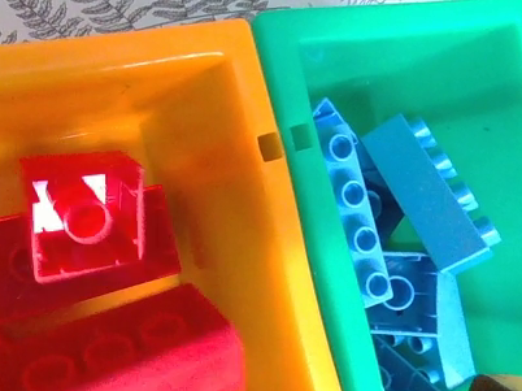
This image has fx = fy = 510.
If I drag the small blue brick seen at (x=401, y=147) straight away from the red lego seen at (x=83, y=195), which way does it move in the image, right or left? right
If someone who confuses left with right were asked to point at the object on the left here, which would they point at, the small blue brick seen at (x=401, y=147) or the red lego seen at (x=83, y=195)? the small blue brick
